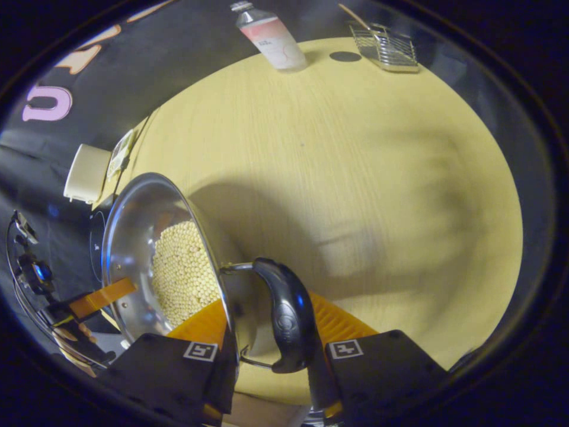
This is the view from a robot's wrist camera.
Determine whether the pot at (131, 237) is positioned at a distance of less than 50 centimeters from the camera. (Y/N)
Y.
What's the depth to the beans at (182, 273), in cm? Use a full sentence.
Relative to the camera, the beans at (182, 273) sits at a depth of 21.8 centimeters.
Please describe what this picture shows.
A gripper with orange fingers holds the black handle of a tilted metal pot containing small pale round pieces, above a light wooden table with a bottle and a wire basket near its far edge.
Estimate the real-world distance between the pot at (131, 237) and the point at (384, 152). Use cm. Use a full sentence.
In the real scene, the pot at (131, 237) and the point at (384, 152) are separated by 36.8 centimeters, point to point.
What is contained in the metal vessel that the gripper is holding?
Small, pale, round pieces
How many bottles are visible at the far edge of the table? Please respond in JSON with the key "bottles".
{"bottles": 1}
